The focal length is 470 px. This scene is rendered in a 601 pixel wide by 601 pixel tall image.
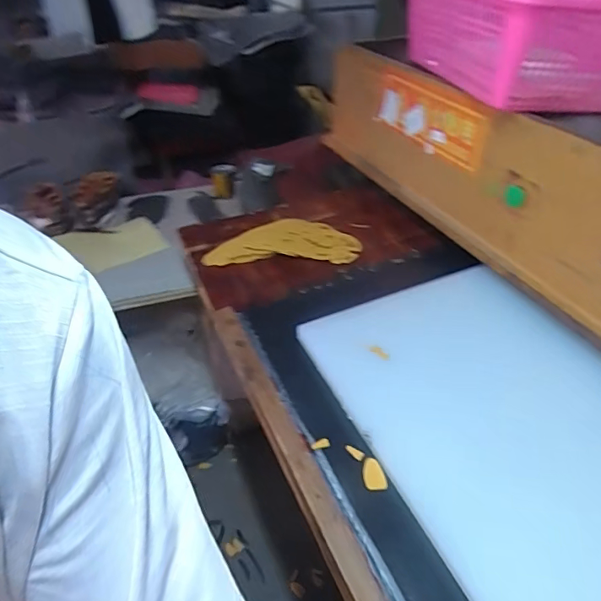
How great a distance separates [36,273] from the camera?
19.7cm

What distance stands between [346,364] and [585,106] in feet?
2.056

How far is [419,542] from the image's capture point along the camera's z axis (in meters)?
0.596

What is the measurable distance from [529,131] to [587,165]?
0.366 ft

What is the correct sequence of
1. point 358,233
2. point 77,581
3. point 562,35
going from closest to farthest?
point 77,581, point 562,35, point 358,233

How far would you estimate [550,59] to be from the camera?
0.743m

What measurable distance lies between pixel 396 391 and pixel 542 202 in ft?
1.408

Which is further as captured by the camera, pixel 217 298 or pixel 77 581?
pixel 217 298

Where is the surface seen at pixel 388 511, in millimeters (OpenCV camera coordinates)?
(118, 283, 628)

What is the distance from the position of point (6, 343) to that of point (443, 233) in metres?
1.031

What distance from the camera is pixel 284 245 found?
3.534 ft

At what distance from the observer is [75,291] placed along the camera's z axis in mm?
205

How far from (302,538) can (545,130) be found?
1286 mm

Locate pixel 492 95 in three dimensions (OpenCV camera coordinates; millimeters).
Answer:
(353, -376, 863)

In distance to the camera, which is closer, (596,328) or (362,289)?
(596,328)

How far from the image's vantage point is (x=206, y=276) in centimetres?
104.6

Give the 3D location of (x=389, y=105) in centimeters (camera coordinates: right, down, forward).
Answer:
(21.5, -47.0, 113.3)

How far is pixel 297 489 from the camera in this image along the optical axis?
63.7cm

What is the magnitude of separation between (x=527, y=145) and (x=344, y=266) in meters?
0.428

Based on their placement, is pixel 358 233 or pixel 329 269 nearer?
pixel 329 269

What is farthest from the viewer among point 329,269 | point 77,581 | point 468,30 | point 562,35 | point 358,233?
point 358,233

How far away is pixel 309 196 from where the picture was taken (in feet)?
4.362

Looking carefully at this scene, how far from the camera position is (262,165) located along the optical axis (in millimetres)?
1399
